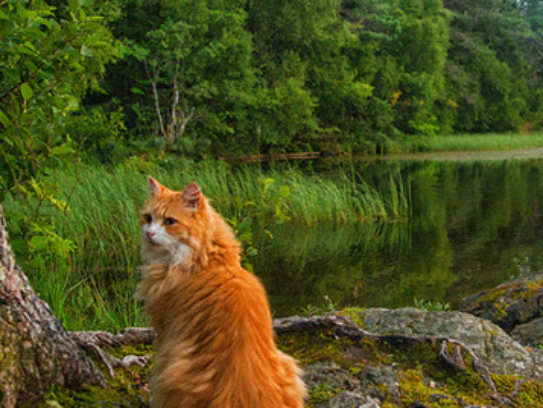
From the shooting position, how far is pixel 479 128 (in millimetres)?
46704

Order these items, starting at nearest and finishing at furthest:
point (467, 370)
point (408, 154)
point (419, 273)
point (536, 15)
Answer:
point (467, 370), point (419, 273), point (408, 154), point (536, 15)

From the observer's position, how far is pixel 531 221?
15394mm

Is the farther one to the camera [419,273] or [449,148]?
[449,148]

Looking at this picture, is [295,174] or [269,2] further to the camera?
[269,2]

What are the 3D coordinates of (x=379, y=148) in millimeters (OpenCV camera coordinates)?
(5757, -2946, 35195)

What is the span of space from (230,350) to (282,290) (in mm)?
7076

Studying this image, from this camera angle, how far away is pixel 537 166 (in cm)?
2866

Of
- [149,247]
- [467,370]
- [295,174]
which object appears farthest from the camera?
[295,174]

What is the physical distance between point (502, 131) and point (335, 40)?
75.7 ft

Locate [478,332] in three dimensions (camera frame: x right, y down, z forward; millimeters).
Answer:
(1384, 852, 4467)

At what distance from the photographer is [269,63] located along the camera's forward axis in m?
27.4

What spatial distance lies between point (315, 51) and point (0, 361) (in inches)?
1109

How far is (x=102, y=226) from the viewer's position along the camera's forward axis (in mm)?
11645

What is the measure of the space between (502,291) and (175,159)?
45.6 feet

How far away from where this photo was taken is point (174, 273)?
3126 mm

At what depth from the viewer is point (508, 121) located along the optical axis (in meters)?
47.4

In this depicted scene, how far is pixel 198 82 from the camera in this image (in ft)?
77.5

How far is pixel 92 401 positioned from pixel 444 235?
465 inches

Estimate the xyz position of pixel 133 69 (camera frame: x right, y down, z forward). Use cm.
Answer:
(-476, -478, 2422)

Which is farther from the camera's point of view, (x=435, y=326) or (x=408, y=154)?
(x=408, y=154)

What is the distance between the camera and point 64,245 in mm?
4954

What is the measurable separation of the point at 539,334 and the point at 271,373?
5.50m
